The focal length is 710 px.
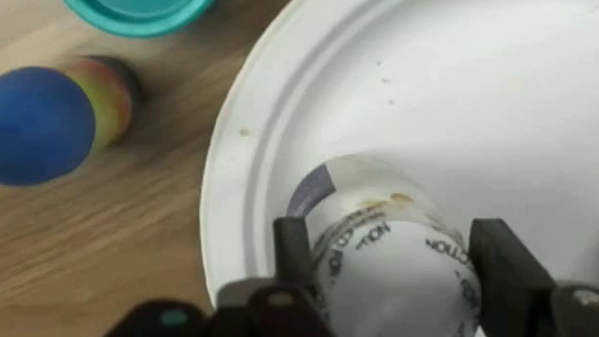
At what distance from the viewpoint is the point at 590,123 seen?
0.795 feet

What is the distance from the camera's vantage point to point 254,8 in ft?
0.79

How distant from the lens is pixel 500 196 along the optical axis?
0.823 feet

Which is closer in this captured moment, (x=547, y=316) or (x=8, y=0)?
(x=547, y=316)

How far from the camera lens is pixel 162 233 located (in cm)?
26.3

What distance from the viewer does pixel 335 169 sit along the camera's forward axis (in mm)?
220

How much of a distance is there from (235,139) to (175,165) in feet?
0.11

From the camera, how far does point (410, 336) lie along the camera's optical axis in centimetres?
16.1

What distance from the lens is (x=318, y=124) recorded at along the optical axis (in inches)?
9.63

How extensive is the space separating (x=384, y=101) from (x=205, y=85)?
0.06 metres

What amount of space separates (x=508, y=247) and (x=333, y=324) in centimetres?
4.2

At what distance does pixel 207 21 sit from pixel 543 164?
0.12 meters

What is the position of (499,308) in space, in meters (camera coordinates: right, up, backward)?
(0.041, -0.029, -0.151)

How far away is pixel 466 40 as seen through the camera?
0.780 ft

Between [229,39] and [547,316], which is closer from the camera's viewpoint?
[547,316]

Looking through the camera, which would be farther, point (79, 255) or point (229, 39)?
point (79, 255)

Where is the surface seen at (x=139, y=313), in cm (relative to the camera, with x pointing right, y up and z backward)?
(-2.7, -2.4, -11.9)

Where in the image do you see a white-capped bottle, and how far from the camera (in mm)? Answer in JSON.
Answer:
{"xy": [398, 282], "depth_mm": 159}
